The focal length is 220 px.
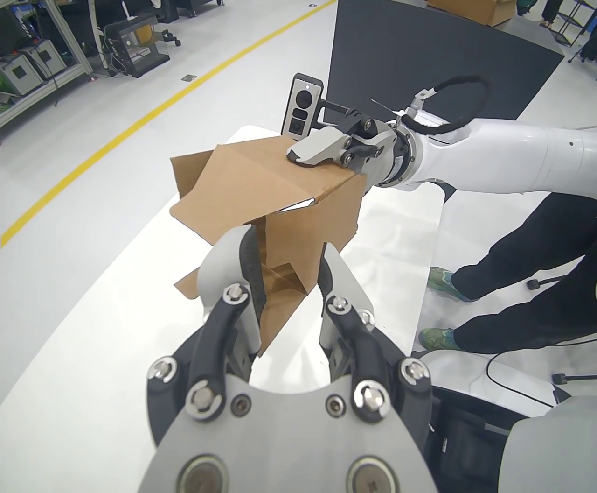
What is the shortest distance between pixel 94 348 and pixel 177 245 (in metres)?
0.236

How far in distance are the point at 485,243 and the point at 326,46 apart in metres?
2.713

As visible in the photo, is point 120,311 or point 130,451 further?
point 120,311

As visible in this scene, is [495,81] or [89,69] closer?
[495,81]

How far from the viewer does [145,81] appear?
6.932 ft

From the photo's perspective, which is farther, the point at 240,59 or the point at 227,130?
the point at 240,59

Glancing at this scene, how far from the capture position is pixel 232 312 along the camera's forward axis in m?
0.083

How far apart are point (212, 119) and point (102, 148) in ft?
2.849

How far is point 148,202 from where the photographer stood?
4.474ft

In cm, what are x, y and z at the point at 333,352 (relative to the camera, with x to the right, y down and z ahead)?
(1.6, 3.8, 8.3)

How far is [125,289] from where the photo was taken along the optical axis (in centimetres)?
42.8

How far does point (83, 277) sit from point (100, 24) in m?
2.601

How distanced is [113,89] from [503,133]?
3057 mm

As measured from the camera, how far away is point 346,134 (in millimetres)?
176

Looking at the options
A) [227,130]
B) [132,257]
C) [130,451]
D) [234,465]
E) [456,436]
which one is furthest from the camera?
[227,130]

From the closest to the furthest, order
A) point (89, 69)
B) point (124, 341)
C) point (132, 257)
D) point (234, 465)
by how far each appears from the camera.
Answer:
point (234, 465)
point (124, 341)
point (132, 257)
point (89, 69)

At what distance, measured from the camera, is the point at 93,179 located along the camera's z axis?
4.798 feet

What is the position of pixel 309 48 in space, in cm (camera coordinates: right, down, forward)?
(21.4, -228.4, 243.3)

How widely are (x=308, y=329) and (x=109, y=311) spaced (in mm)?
377

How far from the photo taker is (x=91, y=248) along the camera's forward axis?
47.72 inches

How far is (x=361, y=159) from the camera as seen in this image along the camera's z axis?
185 millimetres

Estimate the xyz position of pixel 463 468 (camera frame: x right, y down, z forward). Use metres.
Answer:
(0.509, 0.645, 0.583)

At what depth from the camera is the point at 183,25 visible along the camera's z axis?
2909 millimetres
